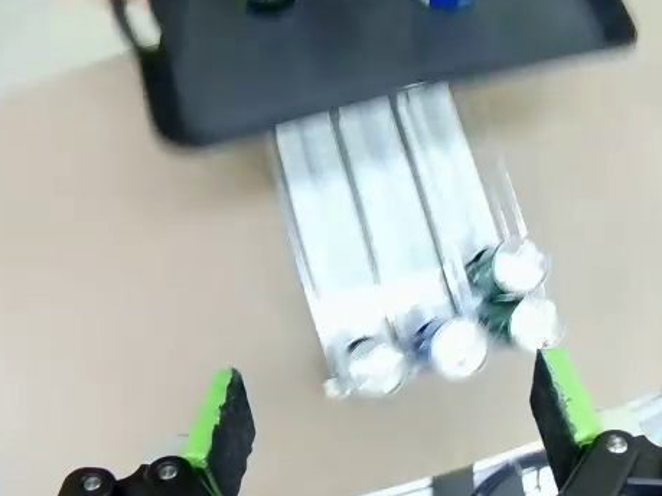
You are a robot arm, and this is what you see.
Out of point (505, 485) and point (80, 407), which is closer in? Answer: point (80, 407)
Tell me the distance from the viewpoint to point (114, 408). In cm, please. Digits only. Answer: 56.3
Does point (9, 74) fall at a range of less than 300 centimeters from the camera? Answer: Yes.
Distance from camera to point (221, 7): does it exceed 17 centimeters? Answer: Yes.
Does point (10, 23) sit beyond the 70 centimeters mark from the camera? Answer: Yes.
i need the depth for point (264, 85)
In cm, please. Digits only. Answer: 39.2
